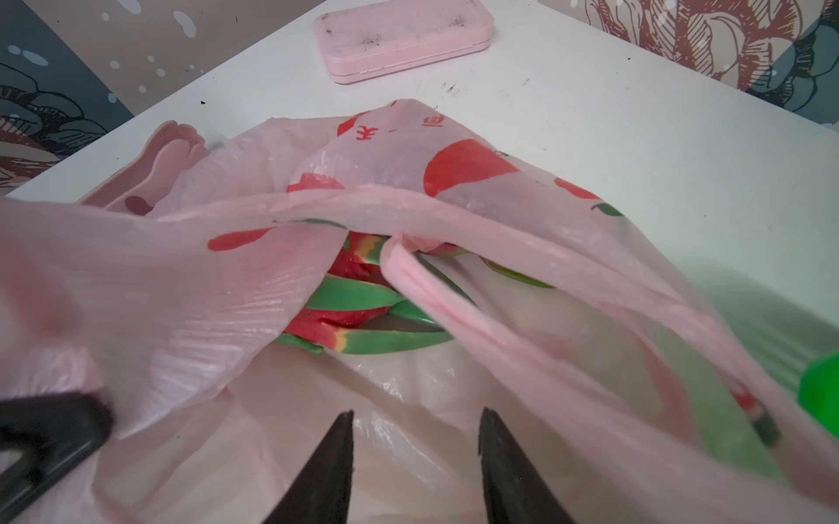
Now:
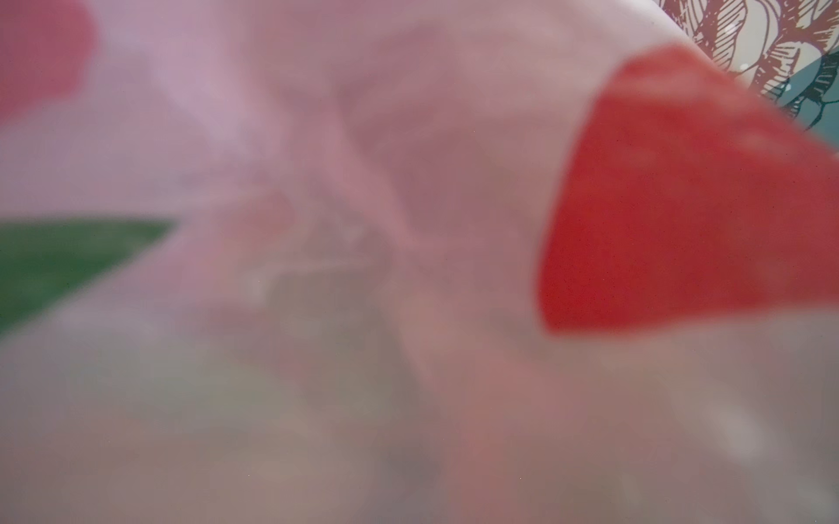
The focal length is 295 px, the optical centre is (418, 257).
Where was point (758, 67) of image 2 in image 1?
[739, 64]
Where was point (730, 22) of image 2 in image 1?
[699, 39]
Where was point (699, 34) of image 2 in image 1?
[677, 53]
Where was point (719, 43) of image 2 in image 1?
[696, 55]
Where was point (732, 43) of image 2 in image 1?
[708, 53]
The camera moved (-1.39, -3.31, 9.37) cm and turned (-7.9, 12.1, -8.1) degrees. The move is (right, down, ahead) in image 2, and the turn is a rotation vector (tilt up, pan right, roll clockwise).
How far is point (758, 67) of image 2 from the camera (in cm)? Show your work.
Match in image 1: (739, 64)
Lens distortion: small, but non-square pixels can throw off triangulation
Estimated depth ≈ 29.5 cm
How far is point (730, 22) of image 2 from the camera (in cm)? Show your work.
Match in image 1: (699, 39)
Lens distortion: small, but non-square pixels can throw off triangulation
Estimated depth ≈ 28.9 cm
